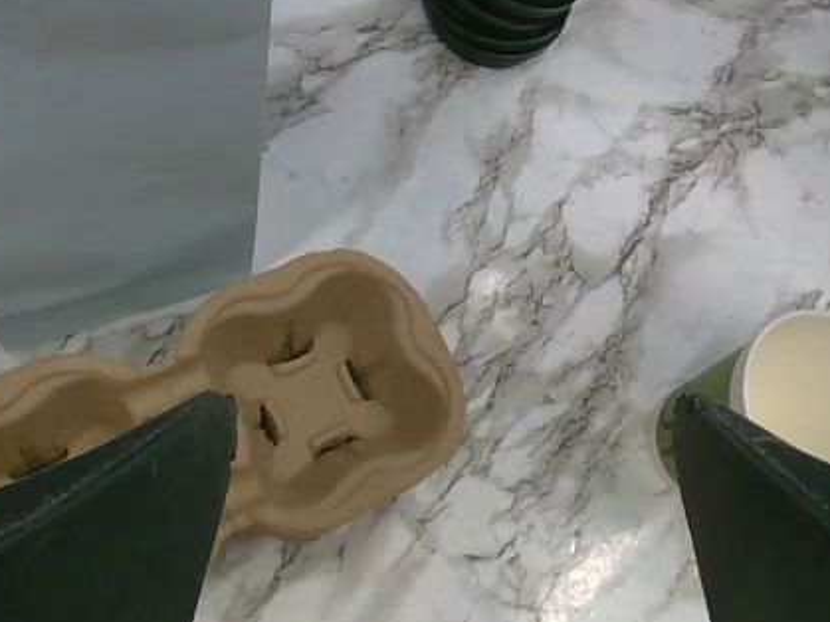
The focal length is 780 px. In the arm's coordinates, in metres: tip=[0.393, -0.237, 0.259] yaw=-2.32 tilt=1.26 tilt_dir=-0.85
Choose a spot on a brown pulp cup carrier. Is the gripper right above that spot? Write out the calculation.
Brown pulp cup carrier: pixel (327, 351)
Spot straight below the gripper: (334, 514)
Gap right in the image: about -0.004 m
Gap up in the image: about 0.077 m
Image right, in the arm's axes = (cos(yaw), sin(yaw)) = (cos(-2.32), sin(-2.32)) = (-0.681, -0.732)
Image up, in the arm's axes = (-sin(yaw), cos(yaw)) = (0.732, -0.681)
Move = gap right * image right + gap up * image up = -0.004 * (-0.681, -0.732) + 0.077 * (0.732, -0.681) = (0.059, -0.050) m
Goal = tip + move = (0.393, -0.237) + (0.059, -0.050) = (0.452, -0.287) m
Length of the move = sqrt(0.059^2 + (-0.050)^2) = 0.077 m
Lined up (within 0.02 m)? 0.077 >= 0.02, so no
